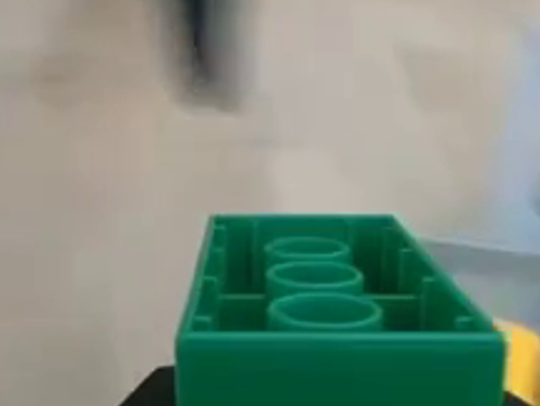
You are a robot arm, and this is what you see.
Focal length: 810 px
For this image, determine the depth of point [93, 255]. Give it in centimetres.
about 32.3 cm

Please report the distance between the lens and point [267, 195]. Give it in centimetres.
about 36.6 cm

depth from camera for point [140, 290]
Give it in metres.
about 0.314 m

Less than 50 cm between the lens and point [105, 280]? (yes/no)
yes

